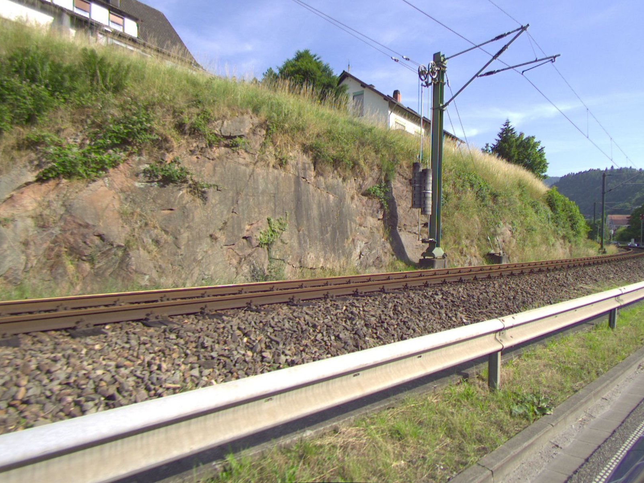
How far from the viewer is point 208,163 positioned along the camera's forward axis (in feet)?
31.5

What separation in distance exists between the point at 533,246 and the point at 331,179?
46.8 feet

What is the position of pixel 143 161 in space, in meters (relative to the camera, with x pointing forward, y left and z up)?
(8.74, 3.86, 1.67)

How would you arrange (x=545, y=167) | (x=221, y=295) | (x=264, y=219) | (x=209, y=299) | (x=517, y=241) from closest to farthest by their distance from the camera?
(x=209, y=299) → (x=221, y=295) → (x=264, y=219) → (x=517, y=241) → (x=545, y=167)

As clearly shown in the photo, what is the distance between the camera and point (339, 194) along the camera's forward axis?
1276 cm

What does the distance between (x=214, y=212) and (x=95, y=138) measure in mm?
2777

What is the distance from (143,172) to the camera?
8.70m

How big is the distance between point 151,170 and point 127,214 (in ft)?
3.62

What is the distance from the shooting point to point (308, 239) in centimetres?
1147

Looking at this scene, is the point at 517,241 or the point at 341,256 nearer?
the point at 341,256

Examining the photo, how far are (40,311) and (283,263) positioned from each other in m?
5.95

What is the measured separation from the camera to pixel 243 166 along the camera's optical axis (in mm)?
10289

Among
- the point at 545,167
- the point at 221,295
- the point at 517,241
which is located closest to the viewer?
the point at 221,295

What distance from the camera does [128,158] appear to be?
28.3 ft

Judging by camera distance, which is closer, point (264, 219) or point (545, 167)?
point (264, 219)

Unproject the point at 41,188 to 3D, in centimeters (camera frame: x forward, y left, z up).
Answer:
(746, 514, 94)

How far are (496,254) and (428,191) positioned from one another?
19.5ft

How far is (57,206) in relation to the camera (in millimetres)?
7515

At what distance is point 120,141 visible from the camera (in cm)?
842

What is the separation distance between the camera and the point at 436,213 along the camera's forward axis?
567 inches

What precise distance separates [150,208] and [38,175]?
77.7 inches

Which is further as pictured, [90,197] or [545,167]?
[545,167]

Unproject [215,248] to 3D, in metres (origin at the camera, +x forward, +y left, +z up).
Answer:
(9.33, 2.47, -0.16)
